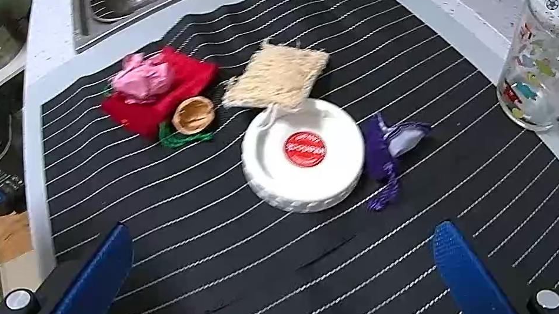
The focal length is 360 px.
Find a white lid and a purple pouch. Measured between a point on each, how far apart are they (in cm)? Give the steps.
White lid: at (303, 154), depth ≈ 28.2 cm
Purple pouch: at (390, 147), depth ≈ 26.0 cm
Difference in the image plane ≈ 6.4 cm
Depth difference = 28.2 − 26.0 = 2.2 cm
Distance = √(difference in the image plane² + depth difference²) = √(6.4² + 2.2²) = 6.8 cm
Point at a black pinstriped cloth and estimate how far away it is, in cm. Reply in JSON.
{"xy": [310, 300], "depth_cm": 23.1}
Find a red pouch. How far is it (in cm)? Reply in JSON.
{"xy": [163, 100], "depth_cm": 31.9}
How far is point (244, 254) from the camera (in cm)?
25.7
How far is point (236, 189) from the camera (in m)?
0.288
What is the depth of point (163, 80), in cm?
31.5
